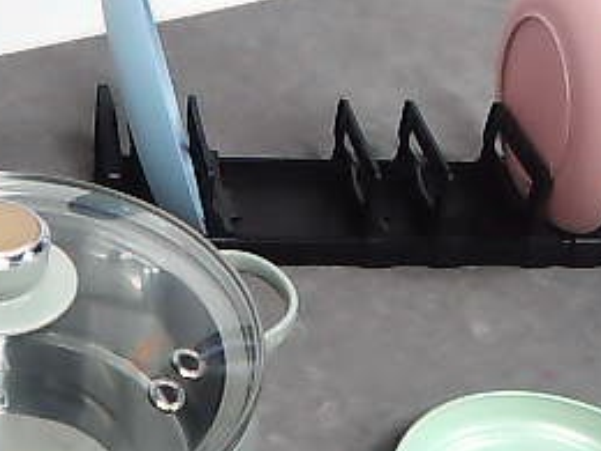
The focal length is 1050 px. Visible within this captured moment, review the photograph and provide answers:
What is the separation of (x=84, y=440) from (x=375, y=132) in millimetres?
468

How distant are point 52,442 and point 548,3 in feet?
1.49

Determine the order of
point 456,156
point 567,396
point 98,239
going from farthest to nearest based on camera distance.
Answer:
point 456,156
point 567,396
point 98,239

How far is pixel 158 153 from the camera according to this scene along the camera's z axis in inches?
26.08

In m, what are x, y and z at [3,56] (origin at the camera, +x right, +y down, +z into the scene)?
(-0.271, -0.154, 0.959)

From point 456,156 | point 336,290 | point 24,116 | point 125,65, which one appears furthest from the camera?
point 456,156

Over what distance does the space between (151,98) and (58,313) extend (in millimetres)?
236

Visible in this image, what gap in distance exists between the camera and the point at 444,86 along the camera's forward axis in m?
1.04

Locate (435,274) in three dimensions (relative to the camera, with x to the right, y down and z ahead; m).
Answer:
(0.101, 0.037, 0.795)

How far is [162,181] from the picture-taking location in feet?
2.22

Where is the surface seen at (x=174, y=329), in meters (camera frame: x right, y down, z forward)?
(-0.067, 0.055, 0.555)

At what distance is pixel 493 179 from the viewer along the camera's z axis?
0.87m

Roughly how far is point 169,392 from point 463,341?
0.33 meters

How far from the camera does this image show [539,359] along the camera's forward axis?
0.74 meters

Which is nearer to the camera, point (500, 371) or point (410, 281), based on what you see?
point (500, 371)

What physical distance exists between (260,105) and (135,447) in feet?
1.54

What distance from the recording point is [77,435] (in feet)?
1.89

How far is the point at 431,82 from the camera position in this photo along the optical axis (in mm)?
1050

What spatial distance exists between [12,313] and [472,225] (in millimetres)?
473

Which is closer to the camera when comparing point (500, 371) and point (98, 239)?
point (98, 239)

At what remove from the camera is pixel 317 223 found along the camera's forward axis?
0.81 metres

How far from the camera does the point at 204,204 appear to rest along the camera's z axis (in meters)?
0.76

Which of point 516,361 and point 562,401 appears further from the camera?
point 516,361
